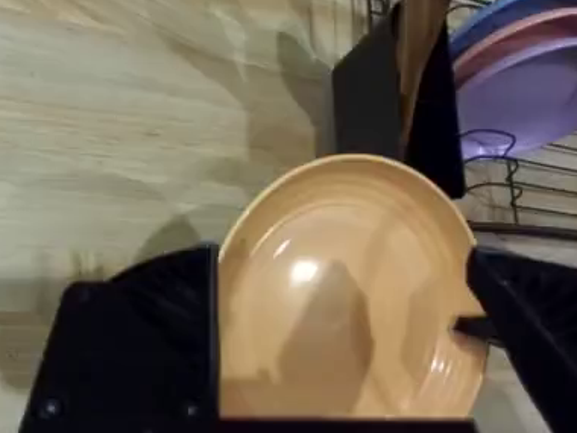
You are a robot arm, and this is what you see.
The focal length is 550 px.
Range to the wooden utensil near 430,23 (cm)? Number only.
36.2
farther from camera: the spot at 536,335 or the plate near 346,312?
plate near 346,312
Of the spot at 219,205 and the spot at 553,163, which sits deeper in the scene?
spot at 553,163
